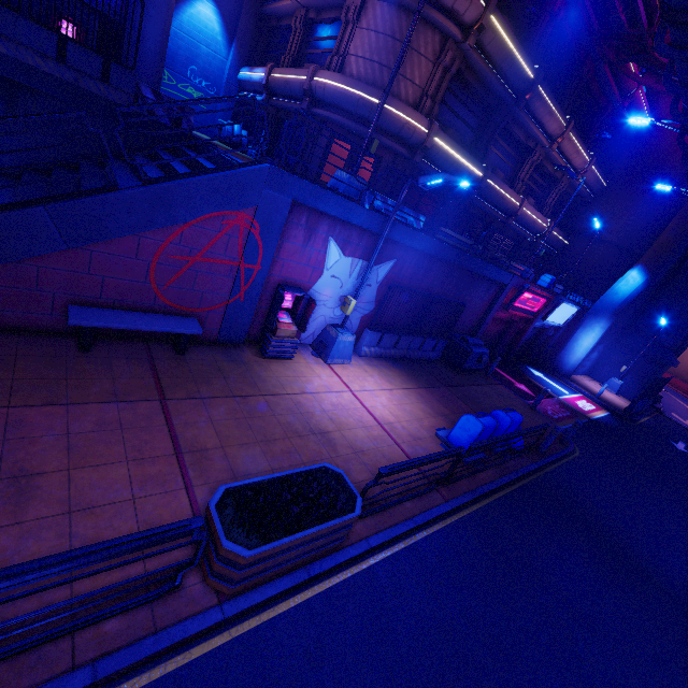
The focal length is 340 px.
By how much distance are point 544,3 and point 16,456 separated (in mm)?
25481

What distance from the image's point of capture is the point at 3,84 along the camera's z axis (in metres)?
9.06

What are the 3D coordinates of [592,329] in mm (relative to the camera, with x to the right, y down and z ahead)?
(16470, -960, 22766)

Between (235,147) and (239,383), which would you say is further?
(235,147)

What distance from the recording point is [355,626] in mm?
4750

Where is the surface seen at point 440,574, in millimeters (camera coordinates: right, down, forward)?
(1689, 4048, 6039)

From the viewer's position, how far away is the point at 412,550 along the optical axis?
6.23 m

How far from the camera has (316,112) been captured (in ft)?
51.6

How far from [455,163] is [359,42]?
6.78 meters

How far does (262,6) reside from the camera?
20391mm

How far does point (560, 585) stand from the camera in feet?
22.9

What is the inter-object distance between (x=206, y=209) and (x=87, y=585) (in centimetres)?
660

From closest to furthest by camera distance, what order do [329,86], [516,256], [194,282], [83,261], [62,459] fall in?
[62,459] → [83,261] → [194,282] → [329,86] → [516,256]

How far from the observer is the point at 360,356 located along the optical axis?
12.5 metres

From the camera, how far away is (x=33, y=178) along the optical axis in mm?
9477

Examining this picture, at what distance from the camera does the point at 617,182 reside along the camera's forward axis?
86.9 ft

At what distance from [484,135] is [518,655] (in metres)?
21.3

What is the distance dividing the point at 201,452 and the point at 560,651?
22.5ft

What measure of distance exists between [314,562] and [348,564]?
2.36 ft

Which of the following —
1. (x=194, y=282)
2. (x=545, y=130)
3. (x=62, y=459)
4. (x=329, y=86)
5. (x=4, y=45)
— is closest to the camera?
(x=62, y=459)

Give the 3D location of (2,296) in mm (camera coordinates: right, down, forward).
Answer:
(-6279, -880, 6328)

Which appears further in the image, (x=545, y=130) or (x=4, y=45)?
(x=545, y=130)

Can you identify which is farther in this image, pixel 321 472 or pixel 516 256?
pixel 516 256
